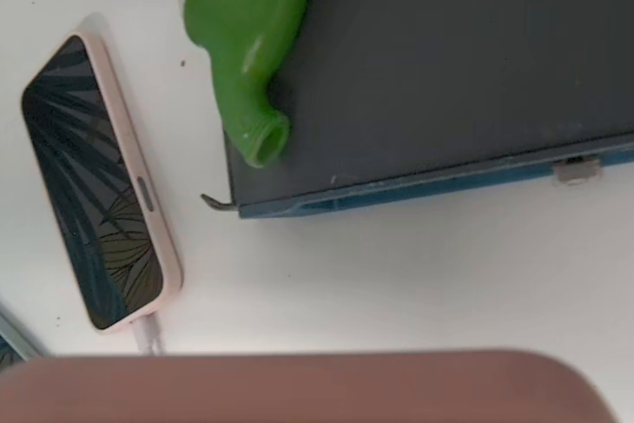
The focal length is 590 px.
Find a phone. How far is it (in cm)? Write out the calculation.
Pixel: (82, 136)
Opposite edges: (53, 56), (142, 314)
Size in the image = √((142 − 53)² + (314 − 56)²) = 273 px
Real size ≈ 14.9 cm
Distance from the camera = focal length × real size ÷ size in the image = 590 × 14.9 ÷ 273 = 32.2 cm
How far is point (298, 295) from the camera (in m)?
0.28
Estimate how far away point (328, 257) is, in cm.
26.4
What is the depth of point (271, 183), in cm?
22.4
